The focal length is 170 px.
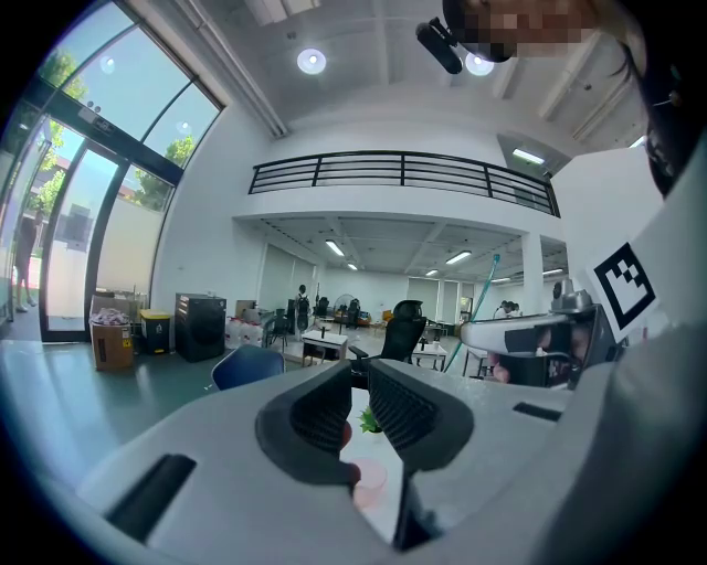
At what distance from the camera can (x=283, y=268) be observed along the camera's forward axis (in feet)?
14.140

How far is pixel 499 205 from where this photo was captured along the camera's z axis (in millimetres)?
1813

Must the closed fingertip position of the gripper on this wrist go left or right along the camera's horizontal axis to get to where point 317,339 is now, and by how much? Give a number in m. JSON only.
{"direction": "left", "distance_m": 0.510}

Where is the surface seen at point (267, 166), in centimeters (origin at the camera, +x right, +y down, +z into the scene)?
(-174.8, -230.6, 271.9)

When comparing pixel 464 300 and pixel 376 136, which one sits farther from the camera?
pixel 464 300

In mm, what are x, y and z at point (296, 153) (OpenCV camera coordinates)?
(-1156, -2508, 2712)

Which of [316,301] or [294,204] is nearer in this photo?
[294,204]

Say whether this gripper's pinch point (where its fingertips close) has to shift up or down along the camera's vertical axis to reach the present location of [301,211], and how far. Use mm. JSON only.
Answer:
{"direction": "up", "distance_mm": 1103}

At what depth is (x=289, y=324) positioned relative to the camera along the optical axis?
419.0 cm

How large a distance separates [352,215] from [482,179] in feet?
7.257

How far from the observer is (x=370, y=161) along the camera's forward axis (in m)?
2.369

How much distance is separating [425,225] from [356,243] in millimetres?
1860

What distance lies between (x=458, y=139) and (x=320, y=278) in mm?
5486

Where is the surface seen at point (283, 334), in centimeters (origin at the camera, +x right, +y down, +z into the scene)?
(-150.3, 113.0, 323.2)

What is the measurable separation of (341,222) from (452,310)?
4.510 metres

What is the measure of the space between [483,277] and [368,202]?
16.861 feet

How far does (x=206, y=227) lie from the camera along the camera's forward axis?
2.110 metres

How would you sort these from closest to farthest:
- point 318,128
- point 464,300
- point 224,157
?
point 224,157 < point 318,128 < point 464,300

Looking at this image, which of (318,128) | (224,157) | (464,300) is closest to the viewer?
(224,157)

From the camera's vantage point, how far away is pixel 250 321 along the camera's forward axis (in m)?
2.906

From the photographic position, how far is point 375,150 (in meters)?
2.332

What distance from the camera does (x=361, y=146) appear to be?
2483 mm

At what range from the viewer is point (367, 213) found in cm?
220.8

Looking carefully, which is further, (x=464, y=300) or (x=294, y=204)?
(x=464, y=300)

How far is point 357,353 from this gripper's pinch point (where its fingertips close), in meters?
1.401

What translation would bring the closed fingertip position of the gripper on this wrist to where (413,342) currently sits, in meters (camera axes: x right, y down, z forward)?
(0.485, 0.469, 1.209)

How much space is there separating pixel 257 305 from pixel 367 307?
133.09 inches
